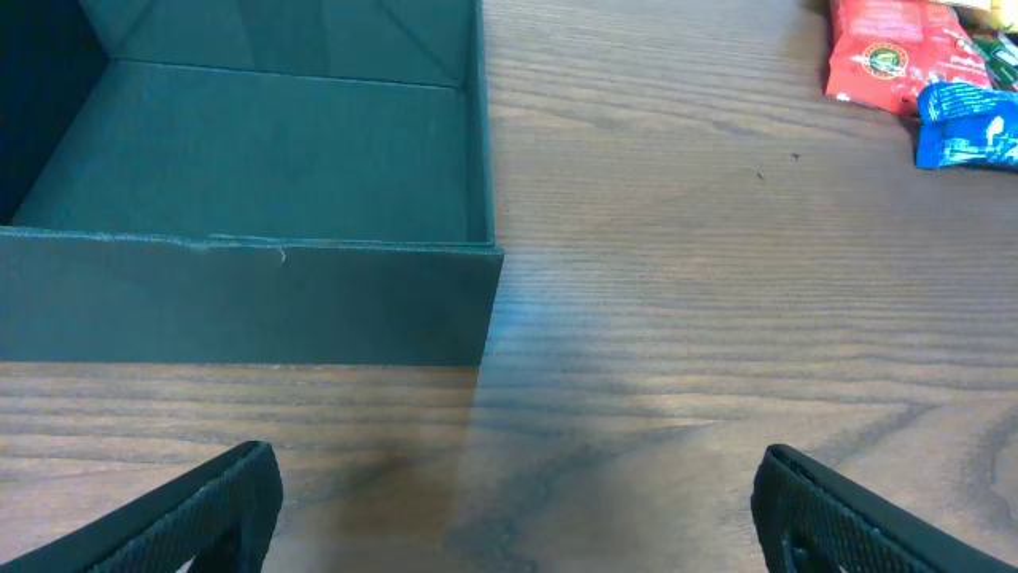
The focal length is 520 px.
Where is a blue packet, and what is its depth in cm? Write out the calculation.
Location: (971, 113)
Edges: (967, 85), (967, 164)
Size in the image = 164 - 85 = 79 px
Actual size ≈ 5.0 cm
Distance from the camera = focal length * actual size / size in the image = 520 * 5.0 / 79 = 32.9 cm
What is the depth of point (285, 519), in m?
0.17
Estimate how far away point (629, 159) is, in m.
0.30
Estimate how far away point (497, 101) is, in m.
0.31
